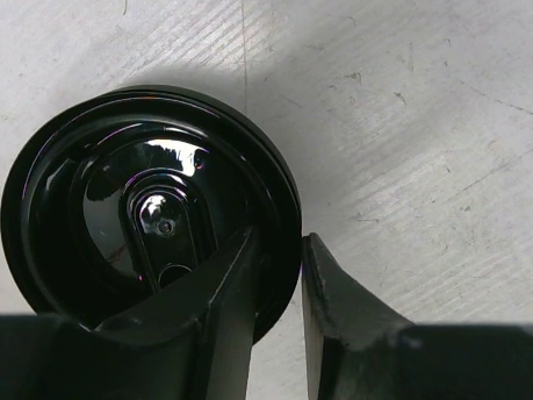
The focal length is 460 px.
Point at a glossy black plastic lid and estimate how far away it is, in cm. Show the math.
Location: (130, 187)
Opposite edges: (3, 197), (299, 220)
Apparent size = √((299 - 3)² + (220 - 197)²) = 297 px
Physical size ≈ 9.2 cm
Depth = focal length · physical size / apparent size = 460 · 9.2 / 297 = 14.2 cm
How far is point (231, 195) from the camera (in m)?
0.15
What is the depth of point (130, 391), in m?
0.05
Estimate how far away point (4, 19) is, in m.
0.15
